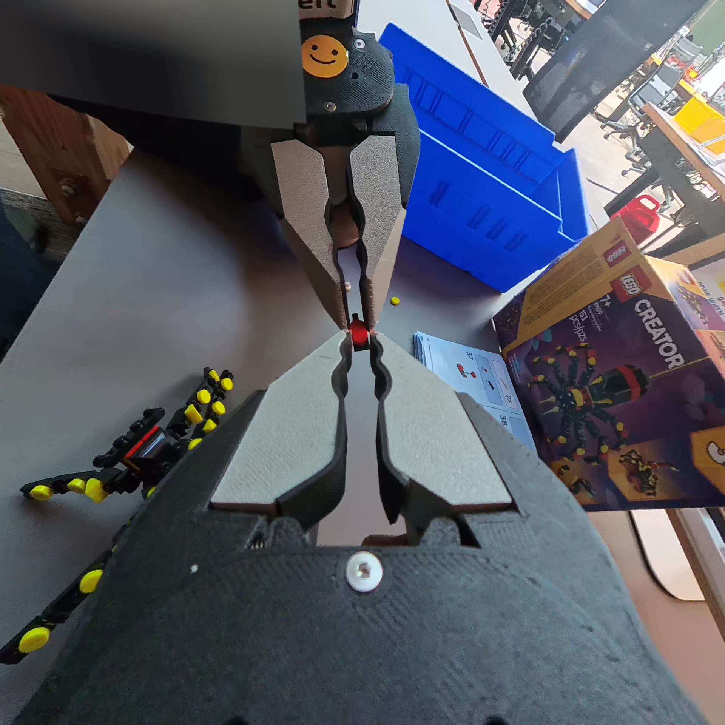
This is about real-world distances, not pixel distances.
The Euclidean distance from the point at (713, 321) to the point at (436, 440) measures 23.9 centimeters.
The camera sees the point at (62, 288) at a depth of 20.0 centimeters.
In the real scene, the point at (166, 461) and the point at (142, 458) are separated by 0.9 centimeters, point to point.
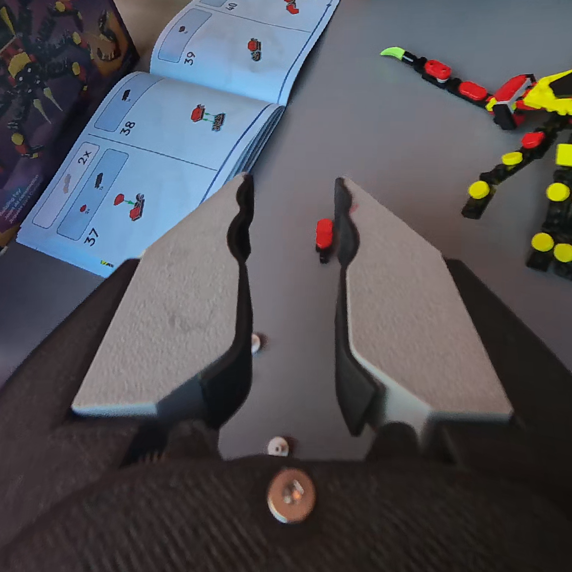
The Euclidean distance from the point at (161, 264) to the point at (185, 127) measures 15.2 centimeters.
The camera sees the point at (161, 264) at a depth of 9.3 centimeters.
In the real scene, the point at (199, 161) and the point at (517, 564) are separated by 19.8 centimeters, point to point.
